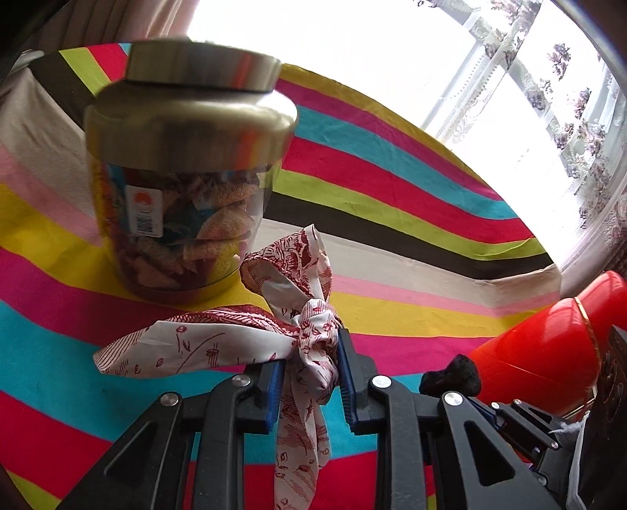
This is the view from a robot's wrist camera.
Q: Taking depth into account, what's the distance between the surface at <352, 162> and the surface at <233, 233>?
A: The real-world distance between the surface at <352, 162> and the surface at <233, 233> is approximately 10.7 inches.
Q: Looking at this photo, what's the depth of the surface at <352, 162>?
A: The scene depth at the surface at <352, 162> is 13.8 inches.
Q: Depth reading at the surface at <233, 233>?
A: The camera sees the surface at <233, 233> at a depth of 6.0 inches.
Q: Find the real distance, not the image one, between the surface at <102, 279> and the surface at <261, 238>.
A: The surface at <102, 279> and the surface at <261, 238> sit about 6.3 inches from each other.
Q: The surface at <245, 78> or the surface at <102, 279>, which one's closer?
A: Out of the surface at <102, 279> and the surface at <245, 78>, closest to the camera is the surface at <245, 78>.
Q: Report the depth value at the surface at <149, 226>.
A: From the lens, the surface at <149, 226> is about 4.1 inches away.
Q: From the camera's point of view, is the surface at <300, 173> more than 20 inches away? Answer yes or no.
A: No
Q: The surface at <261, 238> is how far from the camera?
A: Relative to the camera, the surface at <261, 238> sits at a depth of 9.6 inches.
